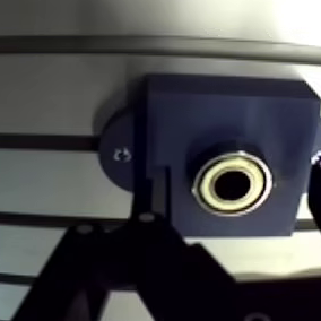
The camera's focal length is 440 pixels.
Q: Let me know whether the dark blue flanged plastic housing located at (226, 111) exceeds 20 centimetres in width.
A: no
